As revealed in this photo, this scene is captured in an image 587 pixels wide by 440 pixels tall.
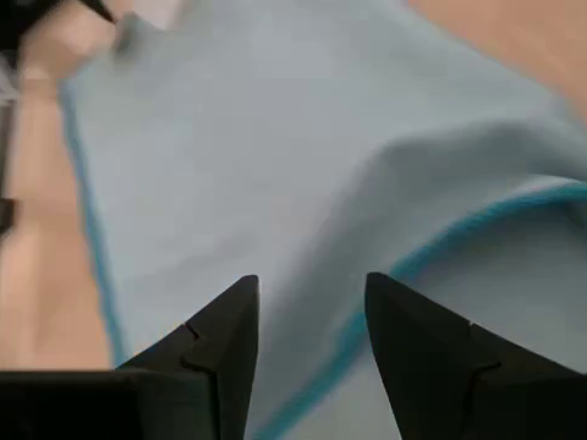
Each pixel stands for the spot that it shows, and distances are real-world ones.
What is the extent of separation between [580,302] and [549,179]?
0.122 ft

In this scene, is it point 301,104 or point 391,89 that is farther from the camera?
point 301,104

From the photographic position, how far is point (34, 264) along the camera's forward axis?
241 millimetres

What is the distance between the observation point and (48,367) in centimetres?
19.8

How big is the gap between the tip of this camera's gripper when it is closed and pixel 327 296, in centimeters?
3.7

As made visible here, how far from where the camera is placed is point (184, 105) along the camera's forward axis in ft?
0.761

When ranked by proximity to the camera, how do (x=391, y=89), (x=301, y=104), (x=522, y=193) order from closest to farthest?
(x=522, y=193), (x=391, y=89), (x=301, y=104)

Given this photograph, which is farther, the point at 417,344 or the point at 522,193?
the point at 522,193

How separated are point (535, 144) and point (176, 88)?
19.6 centimetres

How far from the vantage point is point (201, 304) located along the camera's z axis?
0.169m

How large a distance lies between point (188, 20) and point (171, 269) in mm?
181

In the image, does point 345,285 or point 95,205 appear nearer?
point 345,285

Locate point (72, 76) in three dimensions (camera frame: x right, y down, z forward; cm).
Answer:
(-18.6, -12.1, 32.3)

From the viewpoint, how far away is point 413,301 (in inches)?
3.43

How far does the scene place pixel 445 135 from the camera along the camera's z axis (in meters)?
0.141

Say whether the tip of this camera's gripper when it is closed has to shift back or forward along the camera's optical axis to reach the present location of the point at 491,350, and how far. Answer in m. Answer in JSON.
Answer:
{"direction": "back", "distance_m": 0.044}

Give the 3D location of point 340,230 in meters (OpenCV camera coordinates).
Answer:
(0.017, 0.004, 0.150)

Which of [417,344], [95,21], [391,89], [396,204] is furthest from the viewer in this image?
[95,21]

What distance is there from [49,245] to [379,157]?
0.212m

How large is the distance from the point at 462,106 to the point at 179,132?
0.148 meters

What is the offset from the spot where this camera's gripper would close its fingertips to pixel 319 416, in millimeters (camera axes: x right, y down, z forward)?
(4, 45, 20)

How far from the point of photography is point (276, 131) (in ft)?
0.620

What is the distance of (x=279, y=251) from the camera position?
16.2 cm

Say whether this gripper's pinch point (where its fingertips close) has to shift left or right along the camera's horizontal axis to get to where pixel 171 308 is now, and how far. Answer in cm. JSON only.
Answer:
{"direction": "left", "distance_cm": 6.0}

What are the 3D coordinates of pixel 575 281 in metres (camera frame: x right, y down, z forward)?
(0.079, 0.017, 0.114)

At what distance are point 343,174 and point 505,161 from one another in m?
0.057

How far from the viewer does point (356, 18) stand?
193 millimetres
